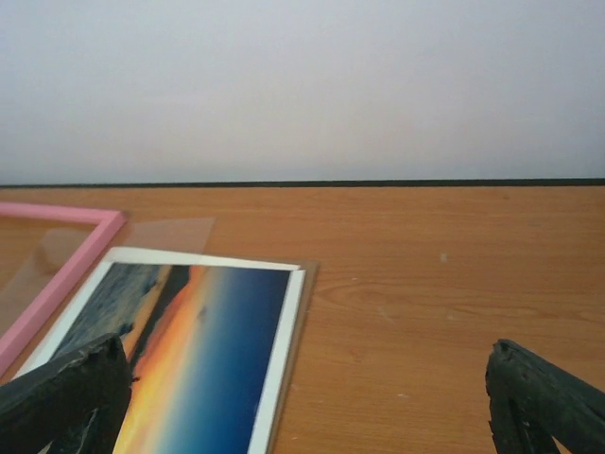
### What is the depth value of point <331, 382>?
36.1 centimetres.

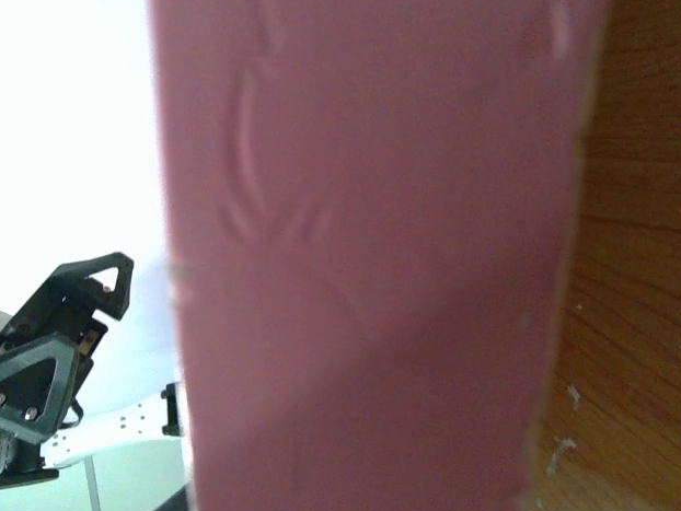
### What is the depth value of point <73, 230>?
74.4 centimetres.

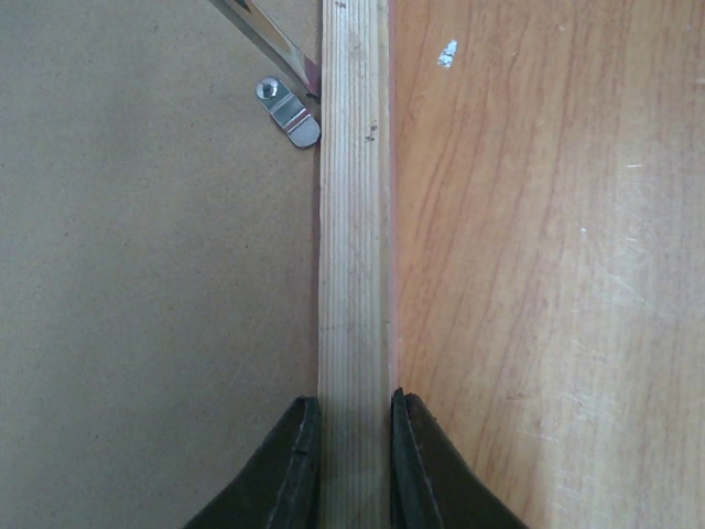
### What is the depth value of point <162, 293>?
11.6 centimetres.

